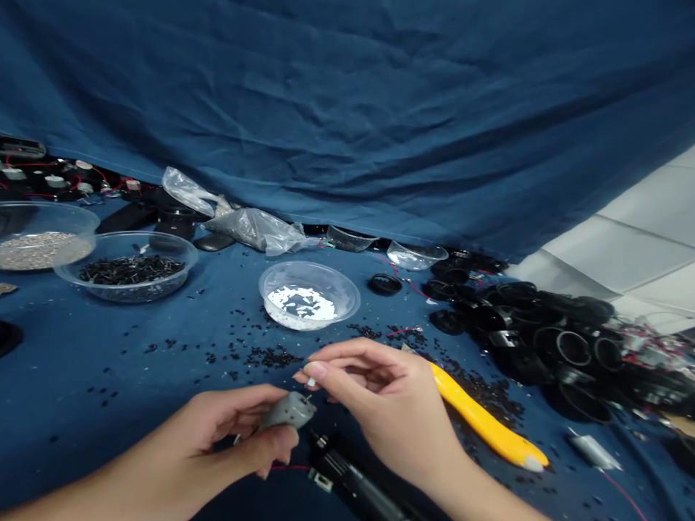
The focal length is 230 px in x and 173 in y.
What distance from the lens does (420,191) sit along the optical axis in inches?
20.38

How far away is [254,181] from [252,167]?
3.7 centimetres

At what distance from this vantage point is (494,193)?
525 millimetres

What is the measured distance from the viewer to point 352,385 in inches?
6.14

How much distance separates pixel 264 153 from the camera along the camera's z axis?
424 mm

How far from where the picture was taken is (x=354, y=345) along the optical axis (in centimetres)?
17.3

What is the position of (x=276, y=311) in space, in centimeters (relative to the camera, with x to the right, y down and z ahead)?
(-9.9, 9.4, 30.6)

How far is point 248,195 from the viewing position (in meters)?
0.477

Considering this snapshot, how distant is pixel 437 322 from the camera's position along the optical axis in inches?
16.75

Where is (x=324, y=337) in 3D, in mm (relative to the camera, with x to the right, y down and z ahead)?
(-33, 139, 312)

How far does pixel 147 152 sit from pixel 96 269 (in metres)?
0.355

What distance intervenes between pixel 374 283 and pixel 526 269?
1.655 ft

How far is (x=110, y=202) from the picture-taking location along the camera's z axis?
372 millimetres

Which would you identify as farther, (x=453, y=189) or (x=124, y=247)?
(x=453, y=189)

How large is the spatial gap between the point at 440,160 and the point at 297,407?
529 millimetres

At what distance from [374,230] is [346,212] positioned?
3.36 inches

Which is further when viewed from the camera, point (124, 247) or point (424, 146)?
point (424, 146)

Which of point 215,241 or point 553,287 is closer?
point 215,241

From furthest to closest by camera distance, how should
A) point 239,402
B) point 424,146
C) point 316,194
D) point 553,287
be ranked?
point 553,287 → point 316,194 → point 424,146 → point 239,402

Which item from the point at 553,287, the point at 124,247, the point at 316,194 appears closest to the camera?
the point at 124,247

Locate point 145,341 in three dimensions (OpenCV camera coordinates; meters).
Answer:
(-0.218, 0.118, 0.215)

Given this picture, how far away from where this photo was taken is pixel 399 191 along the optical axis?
20.24 inches

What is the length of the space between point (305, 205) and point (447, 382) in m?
0.463
